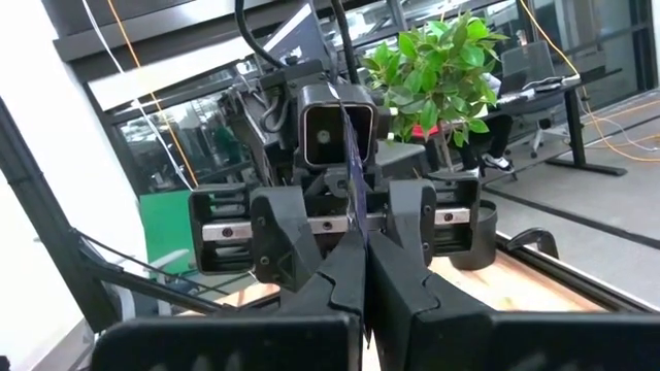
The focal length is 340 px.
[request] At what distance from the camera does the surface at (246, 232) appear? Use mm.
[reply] Close to 200 mm.
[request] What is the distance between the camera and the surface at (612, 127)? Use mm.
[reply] The camera is 3556 mm from the surface at (612, 127).
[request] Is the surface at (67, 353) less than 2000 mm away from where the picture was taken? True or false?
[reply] false
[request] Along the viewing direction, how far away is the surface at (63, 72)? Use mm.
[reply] Estimated at 2990 mm.
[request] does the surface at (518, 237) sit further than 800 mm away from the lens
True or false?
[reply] false
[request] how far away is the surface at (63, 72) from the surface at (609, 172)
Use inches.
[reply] Roughly 189.6 in.
